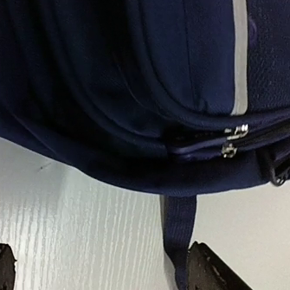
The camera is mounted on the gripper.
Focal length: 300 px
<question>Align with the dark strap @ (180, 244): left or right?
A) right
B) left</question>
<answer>A</answer>
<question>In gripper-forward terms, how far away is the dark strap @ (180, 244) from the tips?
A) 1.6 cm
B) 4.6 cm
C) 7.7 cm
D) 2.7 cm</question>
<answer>C</answer>
